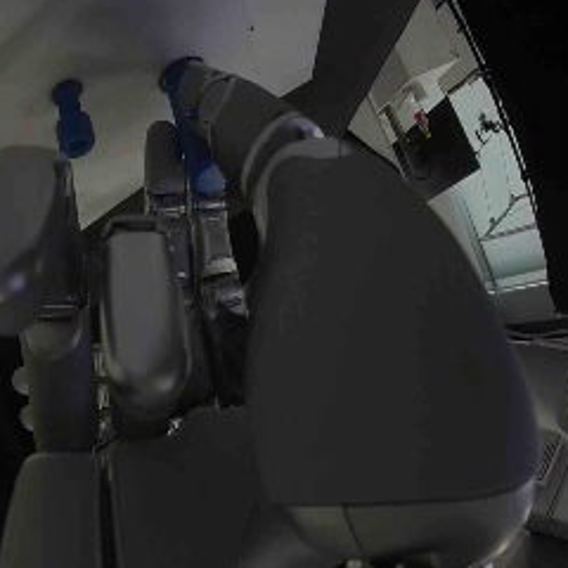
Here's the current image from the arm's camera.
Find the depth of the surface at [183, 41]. Approximately 10.4 centimetres.
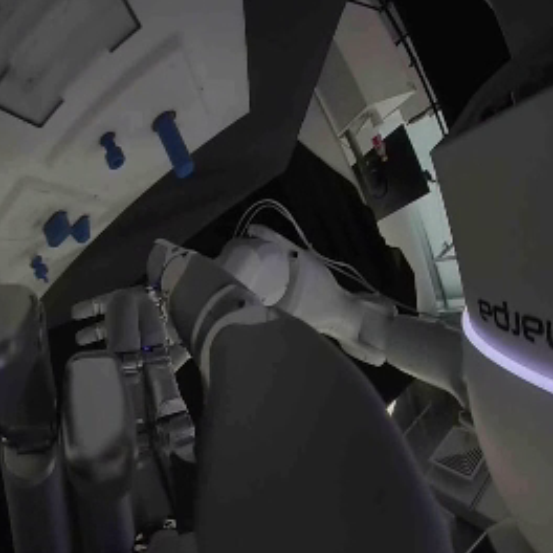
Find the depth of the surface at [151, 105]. Approximately 18.6 centimetres.
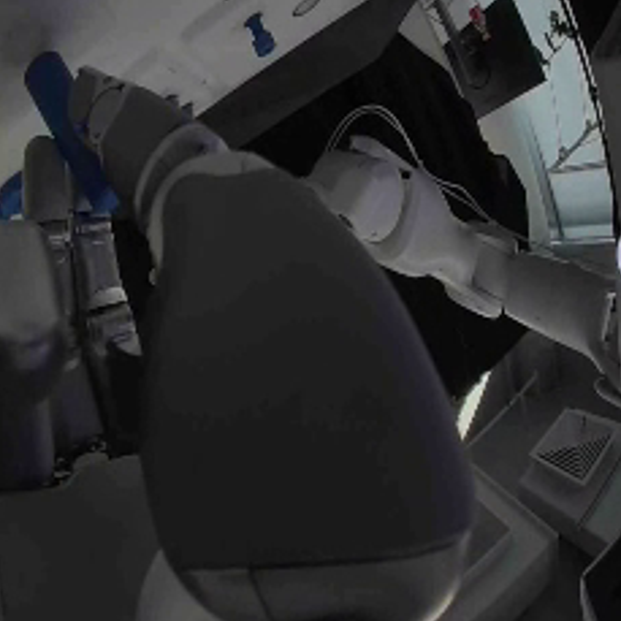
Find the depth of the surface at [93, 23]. Approximately 10.7 centimetres.
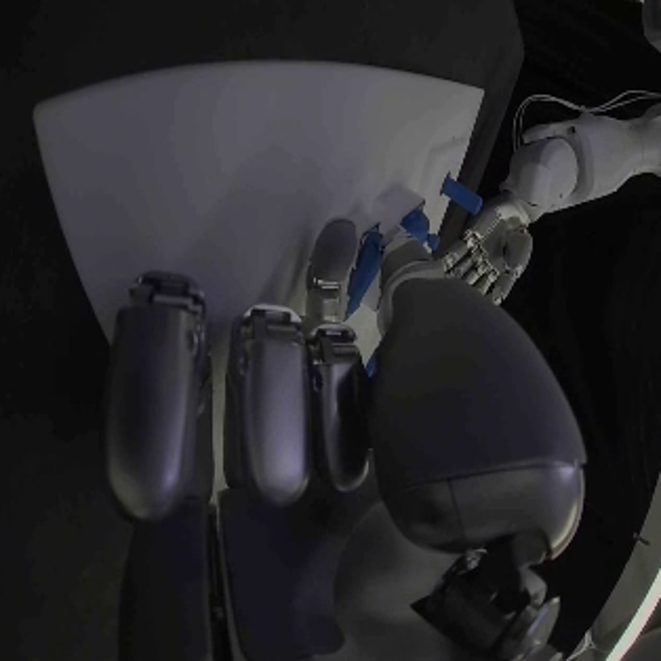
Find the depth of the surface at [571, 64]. Approximately 63.5 centimetres.
